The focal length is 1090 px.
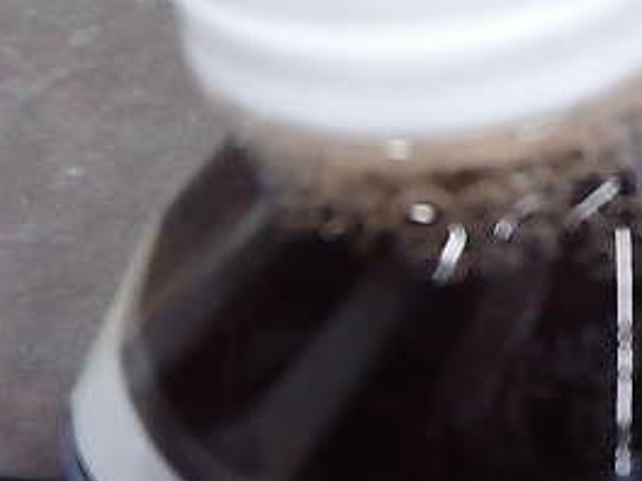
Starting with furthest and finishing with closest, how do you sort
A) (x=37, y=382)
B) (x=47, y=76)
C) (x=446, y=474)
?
(x=47, y=76)
(x=37, y=382)
(x=446, y=474)

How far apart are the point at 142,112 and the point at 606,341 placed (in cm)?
36.5

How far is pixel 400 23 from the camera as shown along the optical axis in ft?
0.208

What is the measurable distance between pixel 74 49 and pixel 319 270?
40.6 centimetres

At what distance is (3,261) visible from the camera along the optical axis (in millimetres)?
358

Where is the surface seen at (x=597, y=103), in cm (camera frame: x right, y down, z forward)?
(1.6, -0.8, 6.4)

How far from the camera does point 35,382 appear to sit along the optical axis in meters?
0.316

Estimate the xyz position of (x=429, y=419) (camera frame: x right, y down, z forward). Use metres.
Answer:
(0.006, 0.010, 0.063)

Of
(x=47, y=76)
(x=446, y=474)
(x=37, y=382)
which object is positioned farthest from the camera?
(x=47, y=76)

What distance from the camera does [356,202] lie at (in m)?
0.067

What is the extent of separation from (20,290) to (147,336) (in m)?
0.281

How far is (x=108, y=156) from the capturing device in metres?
0.396

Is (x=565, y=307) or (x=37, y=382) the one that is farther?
(x=37, y=382)

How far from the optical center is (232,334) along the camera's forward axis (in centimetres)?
7.0

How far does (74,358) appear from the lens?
1.053 ft

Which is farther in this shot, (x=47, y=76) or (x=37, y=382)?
(x=47, y=76)

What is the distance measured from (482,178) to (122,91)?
0.377 metres

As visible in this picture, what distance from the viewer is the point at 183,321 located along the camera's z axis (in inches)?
2.91

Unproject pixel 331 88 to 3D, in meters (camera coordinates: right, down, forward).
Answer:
(0.001, -0.009, 0.066)

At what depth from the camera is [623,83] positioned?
0.064 metres

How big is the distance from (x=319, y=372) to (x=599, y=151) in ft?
0.069

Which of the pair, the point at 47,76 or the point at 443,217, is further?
the point at 47,76
